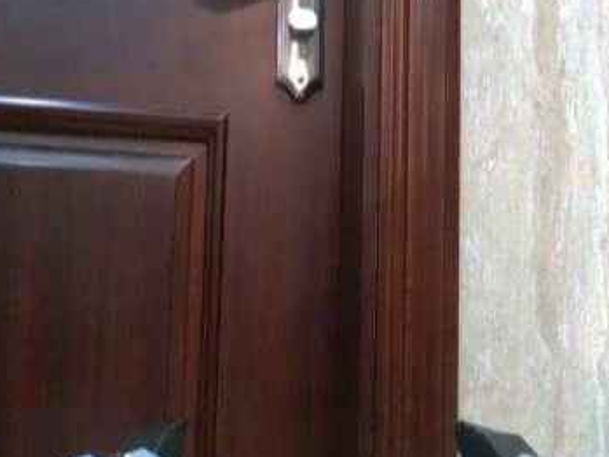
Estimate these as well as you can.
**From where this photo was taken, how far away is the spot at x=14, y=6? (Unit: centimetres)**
About 53.6 centimetres.

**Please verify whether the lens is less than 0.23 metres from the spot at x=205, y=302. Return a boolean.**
false

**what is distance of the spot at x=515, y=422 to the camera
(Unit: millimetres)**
Close to 461 millimetres.

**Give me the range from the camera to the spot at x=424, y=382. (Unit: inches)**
I'd say 17.2 inches.

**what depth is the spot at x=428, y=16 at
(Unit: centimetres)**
About 46.2 centimetres from the camera.

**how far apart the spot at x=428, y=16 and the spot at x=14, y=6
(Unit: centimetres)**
About 38.4 centimetres apart.

